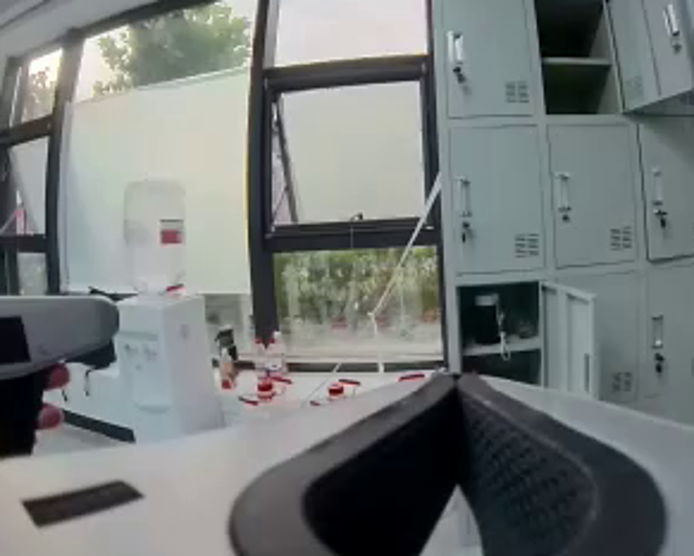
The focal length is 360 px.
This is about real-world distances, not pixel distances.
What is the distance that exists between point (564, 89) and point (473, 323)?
893 mm

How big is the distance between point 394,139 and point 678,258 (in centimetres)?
139.9

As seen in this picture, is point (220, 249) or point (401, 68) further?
point (220, 249)

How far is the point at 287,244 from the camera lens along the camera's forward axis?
1894 millimetres

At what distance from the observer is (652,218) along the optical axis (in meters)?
0.776

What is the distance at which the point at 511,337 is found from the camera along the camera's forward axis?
3.458 ft

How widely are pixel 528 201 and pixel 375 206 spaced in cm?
101.9

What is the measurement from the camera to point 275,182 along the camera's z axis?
194.8cm

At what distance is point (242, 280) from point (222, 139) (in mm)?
772

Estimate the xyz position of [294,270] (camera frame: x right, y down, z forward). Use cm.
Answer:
(-27.3, -3.5, 194.4)

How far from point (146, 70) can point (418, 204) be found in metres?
1.980

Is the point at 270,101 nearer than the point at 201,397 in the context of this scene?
No

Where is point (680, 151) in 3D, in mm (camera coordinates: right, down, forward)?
(975, -344, 718)

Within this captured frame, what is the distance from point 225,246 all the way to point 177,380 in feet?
2.605

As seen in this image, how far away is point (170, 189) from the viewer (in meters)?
1.531

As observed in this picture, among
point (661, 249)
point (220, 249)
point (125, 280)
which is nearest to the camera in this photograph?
point (661, 249)

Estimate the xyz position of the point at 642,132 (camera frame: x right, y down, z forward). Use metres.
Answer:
(0.844, -0.402, 0.748)

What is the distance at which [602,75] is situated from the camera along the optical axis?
0.843 meters

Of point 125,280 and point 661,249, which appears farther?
point 125,280

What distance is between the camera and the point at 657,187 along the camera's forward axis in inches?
29.81

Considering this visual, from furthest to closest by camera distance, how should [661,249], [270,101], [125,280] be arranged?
[270,101]
[125,280]
[661,249]

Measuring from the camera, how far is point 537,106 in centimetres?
83.3

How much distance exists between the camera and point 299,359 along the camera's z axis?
6.420ft
